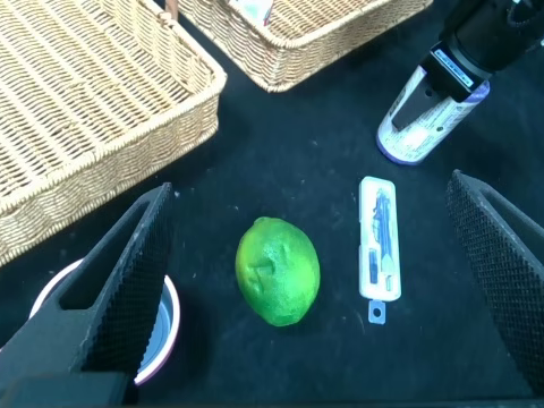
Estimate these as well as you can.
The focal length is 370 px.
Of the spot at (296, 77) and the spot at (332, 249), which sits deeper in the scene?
the spot at (296, 77)
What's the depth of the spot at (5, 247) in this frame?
approx. 27.0cm
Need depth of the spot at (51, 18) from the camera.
approx. 39.4cm
